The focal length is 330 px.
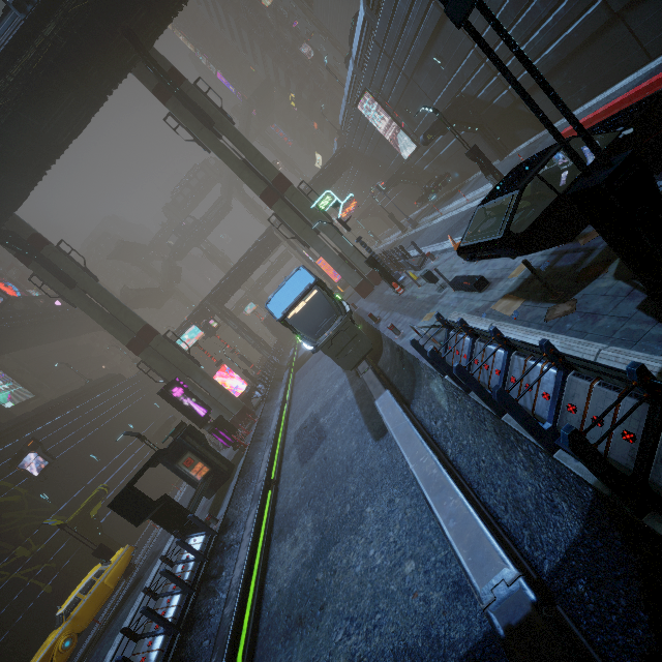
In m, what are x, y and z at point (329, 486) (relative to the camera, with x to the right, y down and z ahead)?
(-0.05, 5.15, 10.95)

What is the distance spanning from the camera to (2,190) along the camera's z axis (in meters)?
19.0

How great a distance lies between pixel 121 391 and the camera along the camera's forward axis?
38.4 meters

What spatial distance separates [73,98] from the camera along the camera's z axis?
1838 cm

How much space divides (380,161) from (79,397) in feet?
135

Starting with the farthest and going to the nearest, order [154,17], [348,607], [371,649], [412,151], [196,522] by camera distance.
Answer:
1. [412,151]
2. [154,17]
3. [196,522]
4. [348,607]
5. [371,649]

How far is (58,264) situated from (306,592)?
986 inches

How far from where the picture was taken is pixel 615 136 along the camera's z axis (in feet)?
18.0

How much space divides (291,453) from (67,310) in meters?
42.8

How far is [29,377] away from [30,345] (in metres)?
10.2

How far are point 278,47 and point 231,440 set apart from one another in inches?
2693

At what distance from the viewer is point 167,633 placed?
9109mm

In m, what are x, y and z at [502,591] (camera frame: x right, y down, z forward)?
(2.14, 3.25, 4.13)

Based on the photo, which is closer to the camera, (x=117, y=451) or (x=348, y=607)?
(x=348, y=607)

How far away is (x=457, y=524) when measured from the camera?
17.4 ft

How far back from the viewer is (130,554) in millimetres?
16828

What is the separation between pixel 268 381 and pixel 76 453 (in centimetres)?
1689

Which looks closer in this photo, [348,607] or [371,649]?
[371,649]

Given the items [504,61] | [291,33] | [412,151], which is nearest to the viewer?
[504,61]

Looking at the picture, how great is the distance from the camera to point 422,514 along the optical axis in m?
7.01

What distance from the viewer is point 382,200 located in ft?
153

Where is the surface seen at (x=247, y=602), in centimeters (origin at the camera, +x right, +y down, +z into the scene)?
(-233, 761, 928)

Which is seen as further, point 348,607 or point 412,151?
point 412,151
